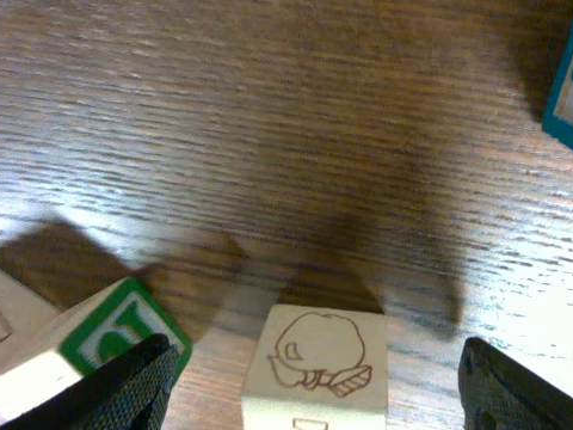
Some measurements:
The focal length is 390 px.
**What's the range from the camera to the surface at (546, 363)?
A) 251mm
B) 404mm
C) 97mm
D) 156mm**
C)

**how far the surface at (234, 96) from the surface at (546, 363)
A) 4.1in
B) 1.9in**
A)

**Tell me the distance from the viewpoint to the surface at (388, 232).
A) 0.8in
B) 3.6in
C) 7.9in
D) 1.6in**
B)

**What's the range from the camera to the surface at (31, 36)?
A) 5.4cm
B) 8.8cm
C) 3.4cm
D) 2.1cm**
B)

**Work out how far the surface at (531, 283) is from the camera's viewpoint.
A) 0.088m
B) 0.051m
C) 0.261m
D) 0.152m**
A)

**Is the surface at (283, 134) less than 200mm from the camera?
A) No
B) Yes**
B)

